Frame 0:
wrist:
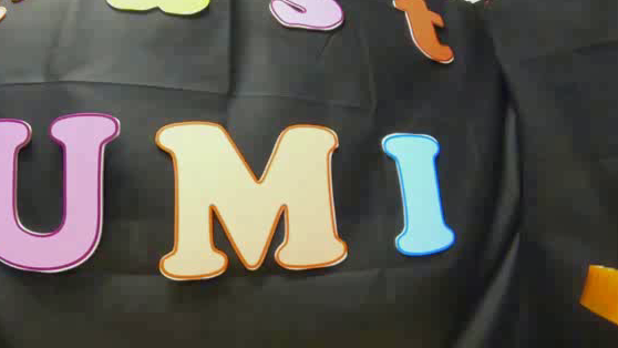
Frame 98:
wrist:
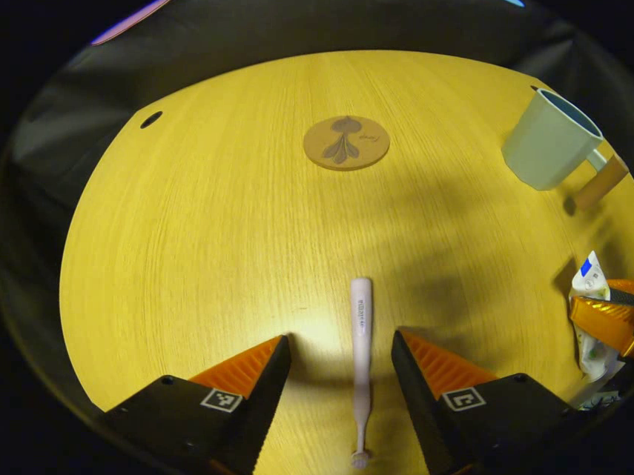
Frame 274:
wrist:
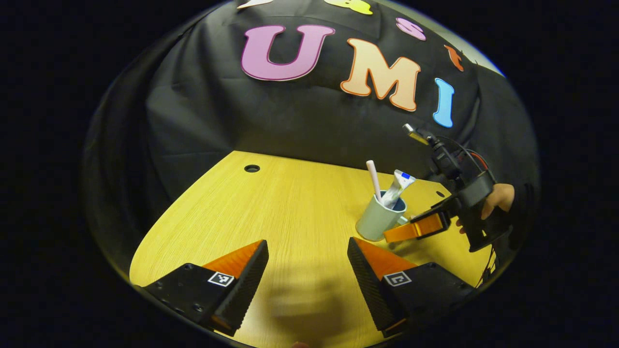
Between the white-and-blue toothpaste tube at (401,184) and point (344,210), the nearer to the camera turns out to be the white-and-blue toothpaste tube at (401,184).
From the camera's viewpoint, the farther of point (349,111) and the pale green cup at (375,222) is point (349,111).
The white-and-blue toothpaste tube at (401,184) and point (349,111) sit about 0.375 m from each other.
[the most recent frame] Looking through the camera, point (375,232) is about 0.301 m away.
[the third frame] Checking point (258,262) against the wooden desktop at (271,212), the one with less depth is point (258,262).
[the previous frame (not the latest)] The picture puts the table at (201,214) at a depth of 0.208 m.
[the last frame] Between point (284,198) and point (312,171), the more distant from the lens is point (312,171).
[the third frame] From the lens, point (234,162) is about 0.511 m away.
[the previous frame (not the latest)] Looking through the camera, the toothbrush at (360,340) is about 0.138 m away.
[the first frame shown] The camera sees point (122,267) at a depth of 0.512 m.
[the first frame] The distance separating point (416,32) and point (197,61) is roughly 0.612 m.
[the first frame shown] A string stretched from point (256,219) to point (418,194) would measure 0.362 m.
